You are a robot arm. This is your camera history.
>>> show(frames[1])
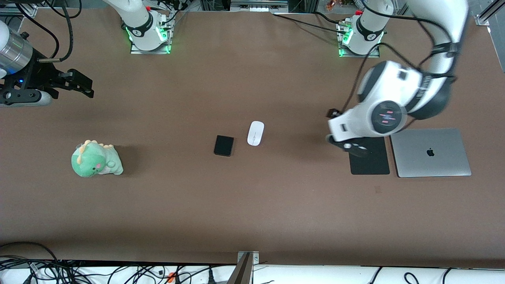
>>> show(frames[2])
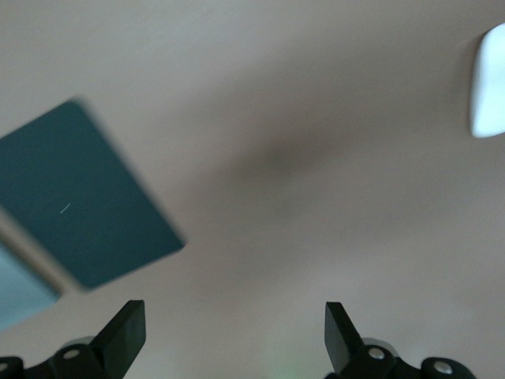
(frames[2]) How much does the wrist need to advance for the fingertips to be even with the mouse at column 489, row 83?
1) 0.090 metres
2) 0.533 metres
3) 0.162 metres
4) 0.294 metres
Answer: 3)
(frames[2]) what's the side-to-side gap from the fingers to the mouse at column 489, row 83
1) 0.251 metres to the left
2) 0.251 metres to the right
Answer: 2)
